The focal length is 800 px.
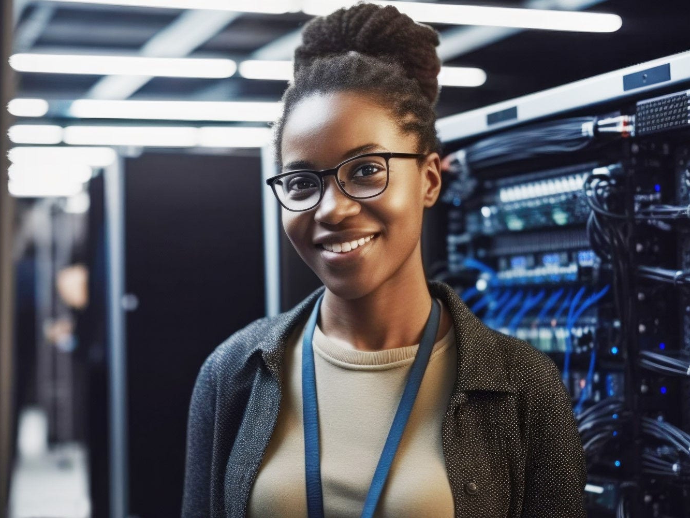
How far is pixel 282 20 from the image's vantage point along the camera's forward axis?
6.58 meters

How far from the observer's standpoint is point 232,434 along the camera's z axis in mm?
1348

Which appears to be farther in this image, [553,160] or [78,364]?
[78,364]

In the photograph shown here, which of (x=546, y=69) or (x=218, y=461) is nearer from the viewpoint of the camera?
(x=218, y=461)

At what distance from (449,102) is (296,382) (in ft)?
24.6

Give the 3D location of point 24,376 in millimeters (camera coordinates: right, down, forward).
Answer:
(-3342, 1221, 8304)

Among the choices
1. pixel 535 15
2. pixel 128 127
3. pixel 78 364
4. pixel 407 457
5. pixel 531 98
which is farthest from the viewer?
pixel 128 127

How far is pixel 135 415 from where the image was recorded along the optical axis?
2586 millimetres

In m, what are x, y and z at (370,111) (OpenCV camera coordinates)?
(0.04, -0.23, 1.24)

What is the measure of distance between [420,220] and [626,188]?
0.58m

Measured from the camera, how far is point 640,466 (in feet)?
5.27

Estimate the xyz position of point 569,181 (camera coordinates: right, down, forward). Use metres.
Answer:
(0.52, -0.18, 1.85)

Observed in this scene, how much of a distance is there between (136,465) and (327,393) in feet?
5.04

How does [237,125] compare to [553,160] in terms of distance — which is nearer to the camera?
[553,160]

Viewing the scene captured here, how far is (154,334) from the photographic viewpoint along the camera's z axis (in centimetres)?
258

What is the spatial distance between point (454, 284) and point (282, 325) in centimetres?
86

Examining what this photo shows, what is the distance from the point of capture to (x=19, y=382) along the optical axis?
787 centimetres

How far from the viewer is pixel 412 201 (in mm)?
1249

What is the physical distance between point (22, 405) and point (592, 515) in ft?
29.2

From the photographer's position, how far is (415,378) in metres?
1.21

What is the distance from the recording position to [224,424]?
134 cm

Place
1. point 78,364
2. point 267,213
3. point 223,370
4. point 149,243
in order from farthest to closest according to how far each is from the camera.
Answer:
1. point 78,364
2. point 149,243
3. point 267,213
4. point 223,370

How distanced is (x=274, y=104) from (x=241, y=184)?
519 cm
